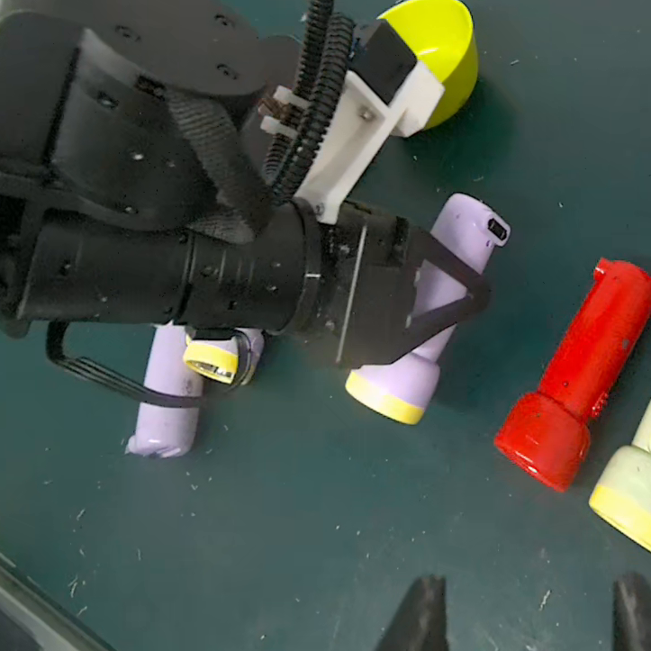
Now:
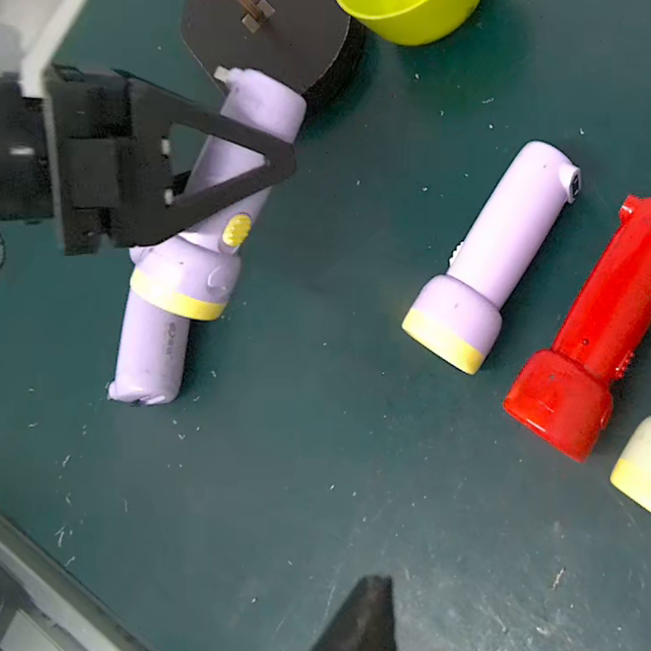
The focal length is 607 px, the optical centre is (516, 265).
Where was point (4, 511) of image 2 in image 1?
[15, 566]
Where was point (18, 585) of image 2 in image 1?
[29, 637]
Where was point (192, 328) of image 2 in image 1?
[205, 385]
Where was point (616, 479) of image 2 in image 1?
[594, 503]
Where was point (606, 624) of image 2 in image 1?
[589, 638]
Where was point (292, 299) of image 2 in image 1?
[300, 356]
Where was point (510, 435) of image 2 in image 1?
[500, 471]
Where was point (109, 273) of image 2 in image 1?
[125, 337]
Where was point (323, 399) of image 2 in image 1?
[329, 446]
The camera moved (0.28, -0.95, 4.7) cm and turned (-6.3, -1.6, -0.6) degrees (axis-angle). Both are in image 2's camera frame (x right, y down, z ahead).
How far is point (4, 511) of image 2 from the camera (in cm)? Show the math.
In image 1: (15, 566)
Lens distortion: small, but non-square pixels can throw off triangulation
Depth by eye ≈ 41.2 cm
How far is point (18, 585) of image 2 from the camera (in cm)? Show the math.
In image 1: (29, 637)
Lens distortion: small, but non-square pixels can throw off triangulation
Depth by eye ≈ 37.5 cm
